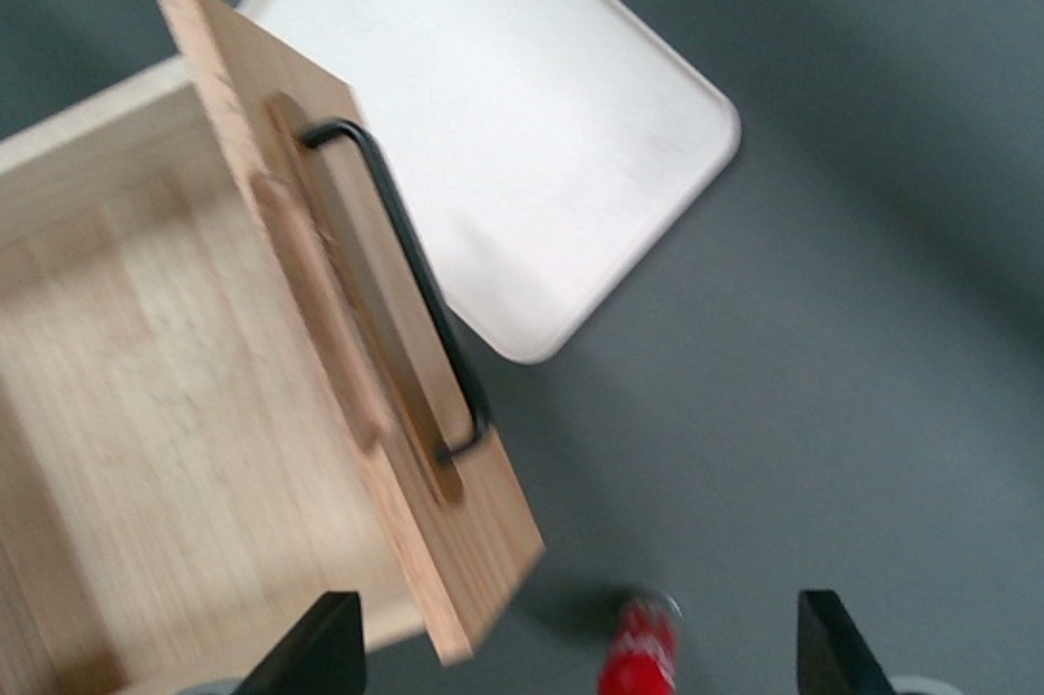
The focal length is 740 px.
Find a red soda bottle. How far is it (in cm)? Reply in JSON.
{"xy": [638, 672], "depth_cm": 49.7}
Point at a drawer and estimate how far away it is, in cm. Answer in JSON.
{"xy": [237, 400], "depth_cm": 36.8}
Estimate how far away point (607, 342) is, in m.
0.603
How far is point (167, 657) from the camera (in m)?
0.383
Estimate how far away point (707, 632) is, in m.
0.615
